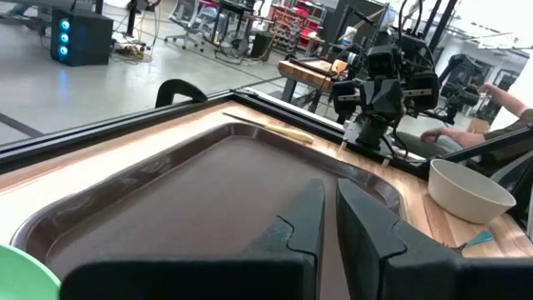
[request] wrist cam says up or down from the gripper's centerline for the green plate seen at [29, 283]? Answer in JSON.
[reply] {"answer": "down"}
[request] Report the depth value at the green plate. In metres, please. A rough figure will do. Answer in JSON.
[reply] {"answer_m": 0.20}
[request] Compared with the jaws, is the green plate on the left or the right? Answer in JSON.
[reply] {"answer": "left"}
